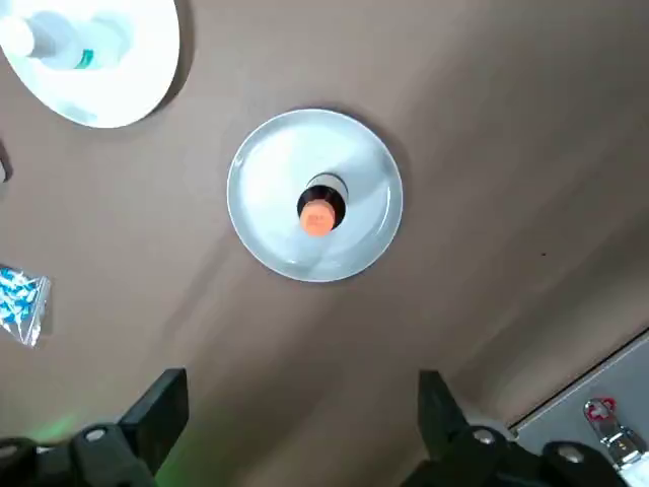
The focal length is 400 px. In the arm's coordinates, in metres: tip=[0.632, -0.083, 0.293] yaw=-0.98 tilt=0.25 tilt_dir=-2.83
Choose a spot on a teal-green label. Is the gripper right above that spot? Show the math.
Teal-green label: pixel (88, 55)
Going straight down, the gripper lands at: (335, 227)
Gap right in the picture ≈ -0.225 m
Gap up in the picture ≈ 0.144 m
Picture right, in the arm's axes = (cos(yaw), sin(yaw)) = (cos(-0.98), sin(-0.98)) = (0.557, -0.830)
Picture up, in the arm's axes = (-sin(yaw), cos(yaw)) = (0.830, 0.557)
Move = gap right * picture right + gap up * picture up = -0.225 * (0.557, -0.830) + 0.144 * (0.830, 0.557) = (-0.006, 0.267) m
Goal = tip + move = (0.632, -0.083) + (-0.006, 0.267) = (0.626, 0.184) m
Distance to move = sqrt((-0.006)^2 + 0.267^2) = 0.267 m
Lined up (within 0.02 m)? 0.267 >= 0.02, so no
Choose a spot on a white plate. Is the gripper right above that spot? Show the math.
White plate: pixel (300, 144)
Going straight down, the gripper lands at: (335, 227)
Gap right in the picture ≈ -0.041 m
Gap up in the picture ≈ 0.060 m
Picture right, in the arm's axes = (cos(yaw), sin(yaw)) = (cos(-0.98), sin(-0.98)) = (0.557, -0.830)
Picture up, in the arm's axes = (-sin(yaw), cos(yaw)) = (0.830, 0.557)
Move = gap right * picture right + gap up * picture up = -0.041 * (0.557, -0.830) + 0.060 * (0.830, 0.557) = (0.027, 0.067) m
Goal = tip + move = (0.632, -0.083) + (0.027, 0.067) = (0.659, -0.016) m
Distance to move = sqrt(0.027^2 + 0.067^2) = 0.072 m
Lined up (within 0.02 m)? 0.072 >= 0.02, so no
